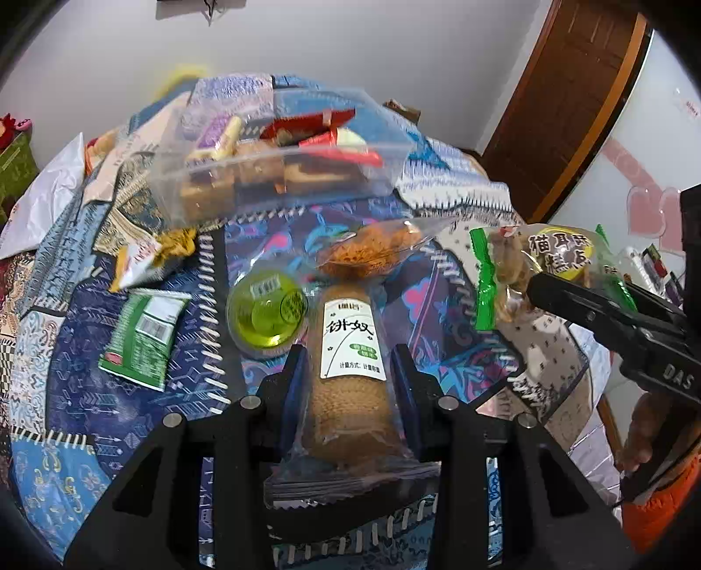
The z-distance from the camera to the yellow-white wrapper near (140, 263) is 16.6 centimeters.
Measured point to point, the green jelly cup near (267, 311) and the white label near (349, 368) are 7.9 centimeters apart.
Depth-wise, of the white label near (349, 368) and the green packet near (145, 338), the nearer is the white label.
The green packet near (145, 338) and pixel (361, 170) sit about 24.0 centimeters from each other.
In camera coordinates, pixel (361, 170) has a depth of 25.4 centimeters.
Depth-wise, of pixel (372, 83) and pixel (509, 364), the nearer is pixel (509, 364).
From where the picture was taken, the green jelly cup near (267, 311) is about 15.8 centimeters away.
